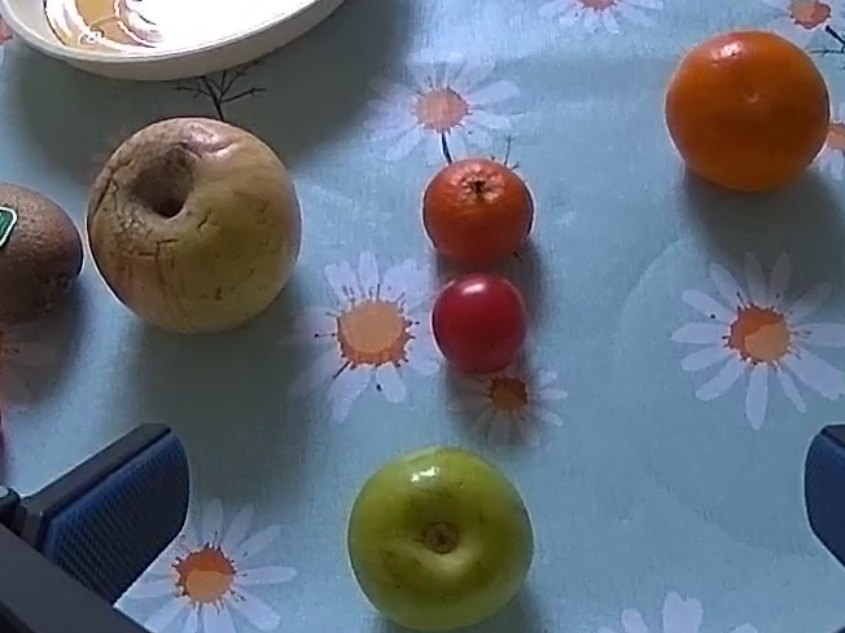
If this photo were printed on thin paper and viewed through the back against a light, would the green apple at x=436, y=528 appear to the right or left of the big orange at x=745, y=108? right
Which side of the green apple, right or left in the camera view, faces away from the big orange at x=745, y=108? left
